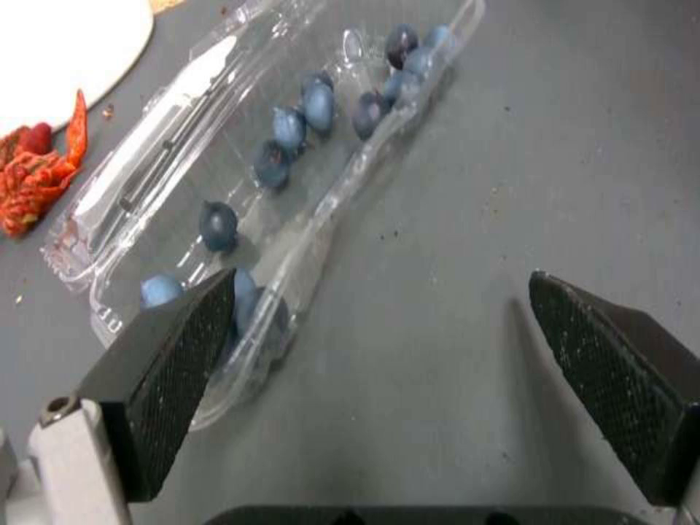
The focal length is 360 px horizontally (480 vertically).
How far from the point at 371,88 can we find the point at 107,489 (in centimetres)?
19.9

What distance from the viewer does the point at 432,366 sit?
12.8cm

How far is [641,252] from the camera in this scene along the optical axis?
125 mm

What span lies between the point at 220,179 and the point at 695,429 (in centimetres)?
20.2

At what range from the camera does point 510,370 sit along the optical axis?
120mm

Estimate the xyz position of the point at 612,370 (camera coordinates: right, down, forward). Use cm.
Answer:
(6.2, 1.8, 8.2)

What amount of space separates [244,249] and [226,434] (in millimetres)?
71

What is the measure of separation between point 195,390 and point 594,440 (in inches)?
4.56

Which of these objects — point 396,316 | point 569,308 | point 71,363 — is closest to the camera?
point 569,308

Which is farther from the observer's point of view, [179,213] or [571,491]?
[179,213]

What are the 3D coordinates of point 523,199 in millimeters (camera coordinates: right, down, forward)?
(74, -21, 149)

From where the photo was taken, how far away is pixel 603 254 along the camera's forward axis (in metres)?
0.128

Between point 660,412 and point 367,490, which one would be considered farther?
point 367,490

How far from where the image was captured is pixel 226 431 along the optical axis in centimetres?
13.9

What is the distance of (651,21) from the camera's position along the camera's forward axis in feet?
0.577

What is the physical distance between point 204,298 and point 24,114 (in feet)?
0.964

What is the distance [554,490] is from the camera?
0.101 meters

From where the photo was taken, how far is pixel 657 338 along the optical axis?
0.263 ft

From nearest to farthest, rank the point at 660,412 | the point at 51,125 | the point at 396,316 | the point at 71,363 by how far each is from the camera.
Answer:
the point at 660,412 < the point at 396,316 < the point at 71,363 < the point at 51,125

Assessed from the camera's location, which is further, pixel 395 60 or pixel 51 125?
pixel 51 125

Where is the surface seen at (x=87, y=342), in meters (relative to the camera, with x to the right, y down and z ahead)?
(-0.137, 0.030, 0.182)

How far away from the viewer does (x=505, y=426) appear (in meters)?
0.112

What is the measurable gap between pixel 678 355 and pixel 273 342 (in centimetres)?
12.5
